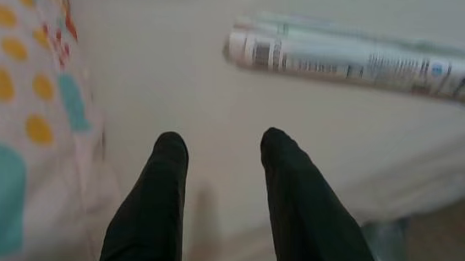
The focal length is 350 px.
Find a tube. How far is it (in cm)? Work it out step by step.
Position in the image: (347, 57)
Endpoints: (342, 83), (351, 30)
Size in pixels = √((351 − 342)² + (83 − 30)²) = 54 px
Physical size ≈ 3.4 cm
Depth = focal length × physical size / size in pixels = 350 × 3.4 / 54 = 22.0 cm
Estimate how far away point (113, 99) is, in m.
0.245
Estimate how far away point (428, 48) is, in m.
0.197
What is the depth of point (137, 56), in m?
0.251
